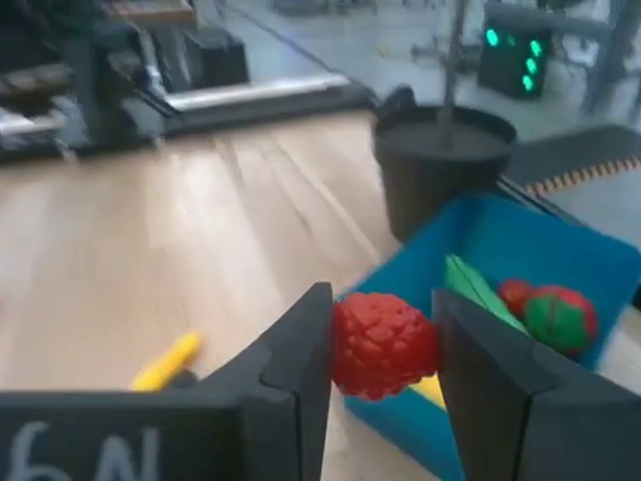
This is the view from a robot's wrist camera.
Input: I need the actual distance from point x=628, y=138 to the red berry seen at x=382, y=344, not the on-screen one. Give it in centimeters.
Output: 322.4 centimeters
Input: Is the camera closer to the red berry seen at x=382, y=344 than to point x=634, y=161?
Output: yep
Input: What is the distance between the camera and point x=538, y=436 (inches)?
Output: 2.2 inches
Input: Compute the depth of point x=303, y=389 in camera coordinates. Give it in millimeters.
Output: 62 millimeters
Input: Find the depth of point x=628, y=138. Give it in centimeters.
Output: 260.1 centimeters
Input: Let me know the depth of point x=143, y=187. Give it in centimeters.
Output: 49.8 centimeters
